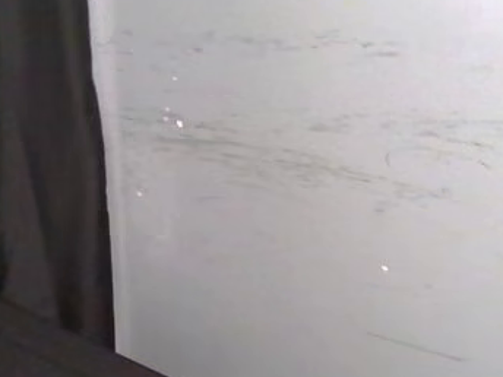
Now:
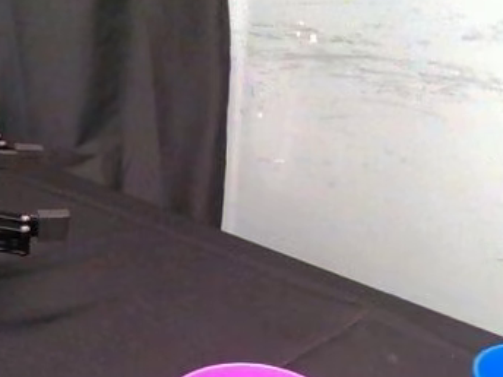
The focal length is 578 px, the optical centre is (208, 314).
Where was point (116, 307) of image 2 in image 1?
out of view
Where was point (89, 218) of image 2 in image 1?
out of view
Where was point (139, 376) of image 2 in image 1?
out of view
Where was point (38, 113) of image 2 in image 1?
out of view
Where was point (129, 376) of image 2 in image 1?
out of view
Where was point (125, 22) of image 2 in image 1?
out of view
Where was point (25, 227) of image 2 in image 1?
out of view
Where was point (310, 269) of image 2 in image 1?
out of view
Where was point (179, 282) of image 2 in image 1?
out of view
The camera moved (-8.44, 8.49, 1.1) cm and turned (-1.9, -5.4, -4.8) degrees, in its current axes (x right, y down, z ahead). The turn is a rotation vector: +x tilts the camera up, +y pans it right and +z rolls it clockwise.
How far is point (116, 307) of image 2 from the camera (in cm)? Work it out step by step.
Same point in image 1: out of view, so can't triangulate
Depth: about 43.8 cm
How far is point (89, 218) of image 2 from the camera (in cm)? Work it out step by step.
Same point in image 1: out of view, so can't triangulate
Depth: about 61.9 cm
